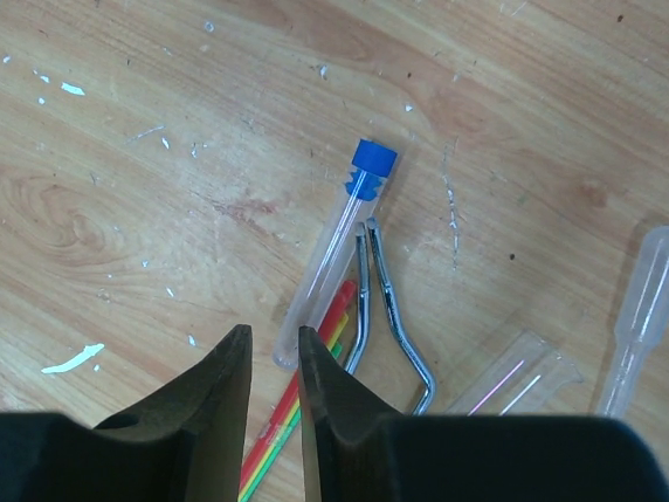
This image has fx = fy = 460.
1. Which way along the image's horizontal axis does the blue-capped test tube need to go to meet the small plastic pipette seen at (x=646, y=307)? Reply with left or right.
Right.
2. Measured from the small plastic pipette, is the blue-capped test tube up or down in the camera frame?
Up.
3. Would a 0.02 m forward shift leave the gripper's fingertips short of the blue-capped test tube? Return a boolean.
True
